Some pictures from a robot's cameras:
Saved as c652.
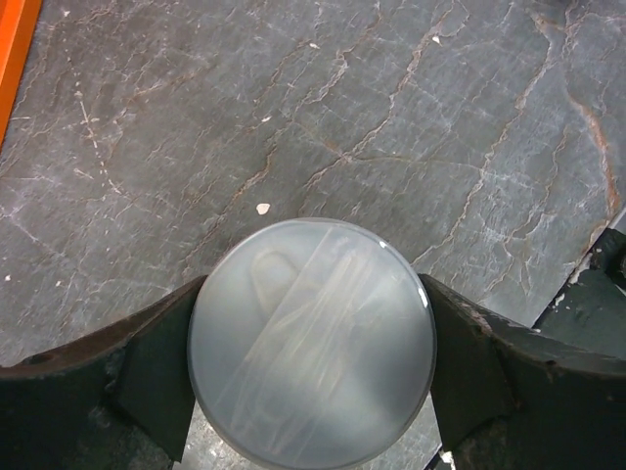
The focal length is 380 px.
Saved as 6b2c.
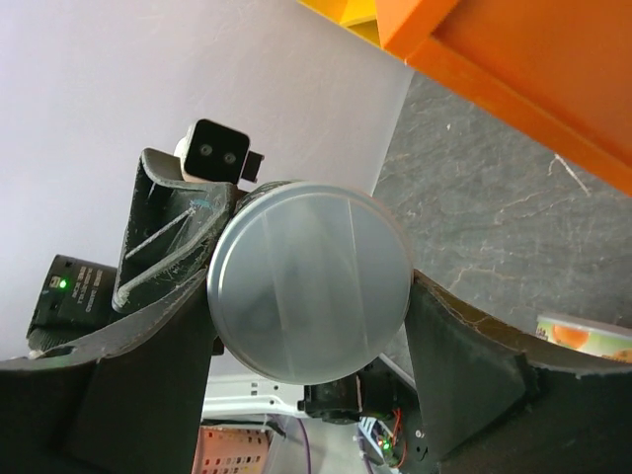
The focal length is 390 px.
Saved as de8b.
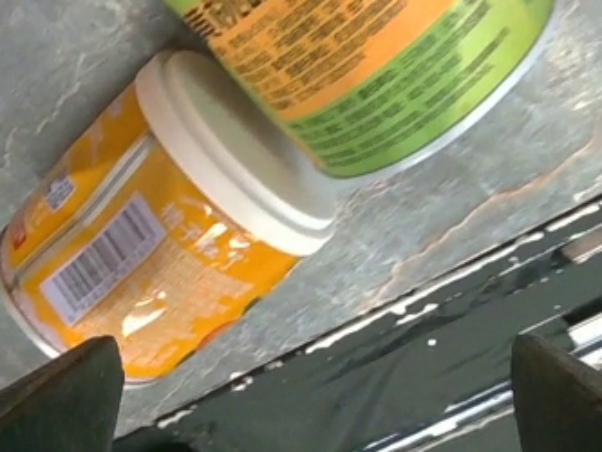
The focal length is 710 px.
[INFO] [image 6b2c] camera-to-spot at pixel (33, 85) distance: 577 mm.
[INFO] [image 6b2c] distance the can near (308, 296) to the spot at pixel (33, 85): 672 mm.
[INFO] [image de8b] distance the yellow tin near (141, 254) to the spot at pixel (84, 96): 69 mm.
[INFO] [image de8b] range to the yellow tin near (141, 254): 173 mm.
